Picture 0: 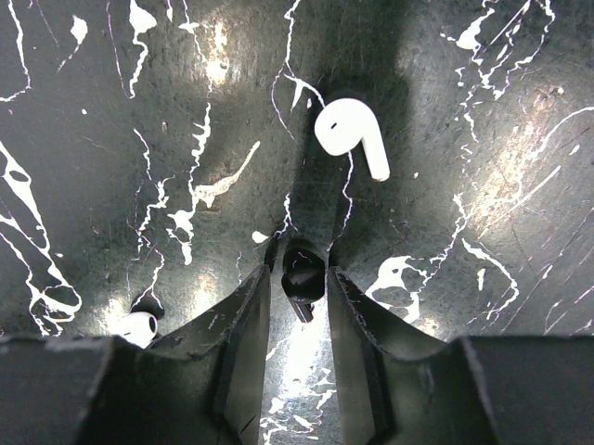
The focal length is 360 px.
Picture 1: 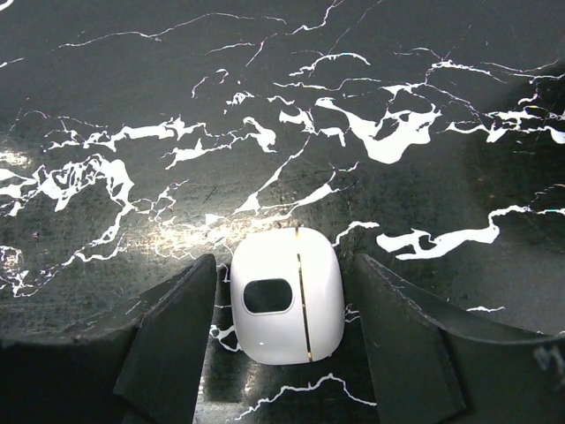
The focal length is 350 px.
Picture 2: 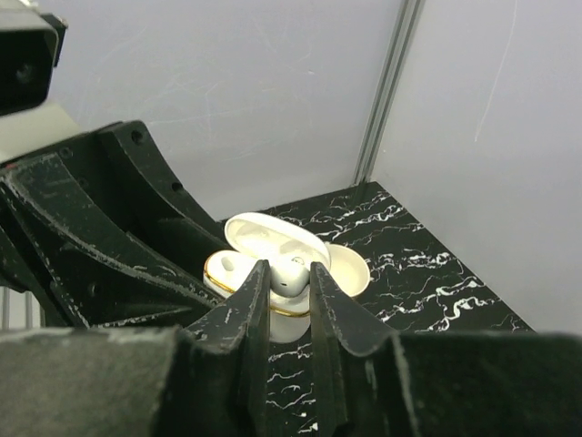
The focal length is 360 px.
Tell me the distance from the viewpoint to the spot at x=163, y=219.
Roughly 18.1 cm.
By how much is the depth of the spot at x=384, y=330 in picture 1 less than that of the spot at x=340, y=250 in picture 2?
54.1 cm.
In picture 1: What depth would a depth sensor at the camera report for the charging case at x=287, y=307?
Roughly 12.9 cm.
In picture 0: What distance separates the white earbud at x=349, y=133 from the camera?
Roughly 10.9 cm.
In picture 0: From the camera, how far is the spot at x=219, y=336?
Roughly 7.9 cm.
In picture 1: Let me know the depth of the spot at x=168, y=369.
Roughly 9.1 cm.
